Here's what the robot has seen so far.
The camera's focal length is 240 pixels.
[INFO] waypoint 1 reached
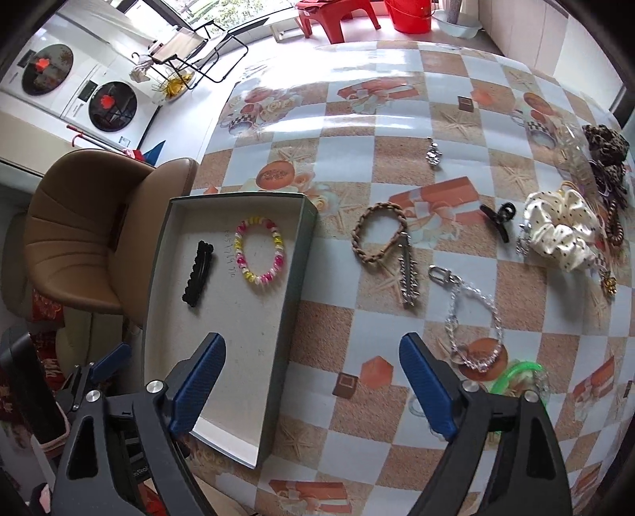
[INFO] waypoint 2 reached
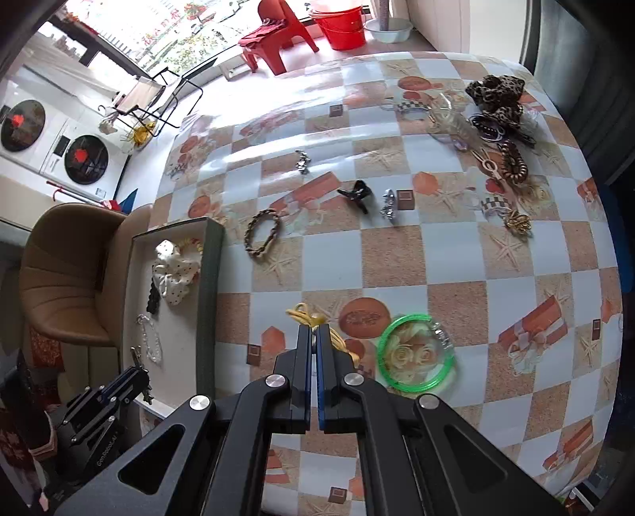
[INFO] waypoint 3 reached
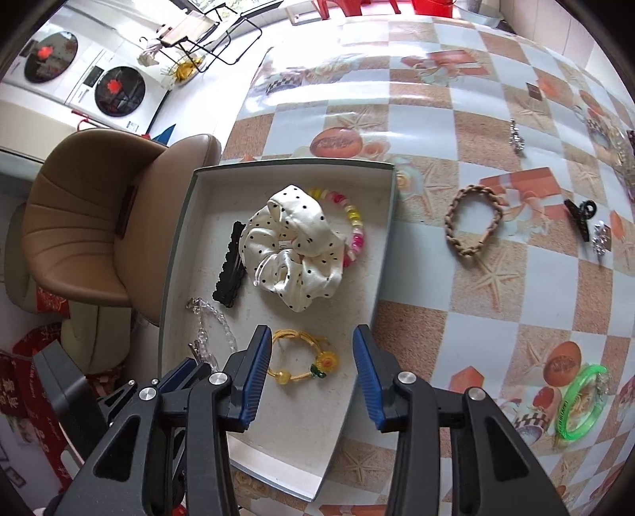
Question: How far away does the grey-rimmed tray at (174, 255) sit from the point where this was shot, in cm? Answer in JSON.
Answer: {"estimate_cm": 23.3}

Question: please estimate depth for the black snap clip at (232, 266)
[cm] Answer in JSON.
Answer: {"estimate_cm": 22.7}

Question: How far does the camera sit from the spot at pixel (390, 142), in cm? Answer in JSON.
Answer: {"estimate_cm": 19.2}

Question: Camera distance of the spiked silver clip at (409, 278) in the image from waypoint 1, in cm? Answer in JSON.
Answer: {"estimate_cm": 20.1}

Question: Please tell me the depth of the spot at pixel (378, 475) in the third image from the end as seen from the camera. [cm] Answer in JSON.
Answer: {"estimate_cm": 18.1}

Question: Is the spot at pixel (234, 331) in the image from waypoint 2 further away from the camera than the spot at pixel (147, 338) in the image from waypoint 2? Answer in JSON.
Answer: {"estimate": false}

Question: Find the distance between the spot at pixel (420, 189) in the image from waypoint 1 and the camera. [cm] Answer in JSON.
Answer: {"estimate_cm": 21.6}

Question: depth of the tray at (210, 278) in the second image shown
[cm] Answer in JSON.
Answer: {"estimate_cm": 29.6}

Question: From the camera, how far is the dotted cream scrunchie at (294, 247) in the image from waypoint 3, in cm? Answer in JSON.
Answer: {"estimate_cm": 17.0}

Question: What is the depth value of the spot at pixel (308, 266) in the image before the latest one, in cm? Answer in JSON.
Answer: {"estimate_cm": 27.0}

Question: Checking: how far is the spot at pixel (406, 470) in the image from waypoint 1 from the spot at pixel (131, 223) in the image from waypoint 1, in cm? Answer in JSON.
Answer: {"estimate_cm": 85.4}

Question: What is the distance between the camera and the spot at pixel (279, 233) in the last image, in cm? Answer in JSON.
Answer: {"estimate_cm": 18.9}

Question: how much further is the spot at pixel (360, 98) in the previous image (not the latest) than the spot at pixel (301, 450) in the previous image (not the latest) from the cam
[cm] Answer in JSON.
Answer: {"estimate_cm": 6.5}

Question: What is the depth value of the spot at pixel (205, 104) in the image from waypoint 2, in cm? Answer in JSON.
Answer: {"estimate_cm": 144.3}

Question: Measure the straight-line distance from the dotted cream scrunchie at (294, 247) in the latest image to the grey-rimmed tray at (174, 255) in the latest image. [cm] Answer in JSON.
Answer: {"estimate_cm": 14.8}

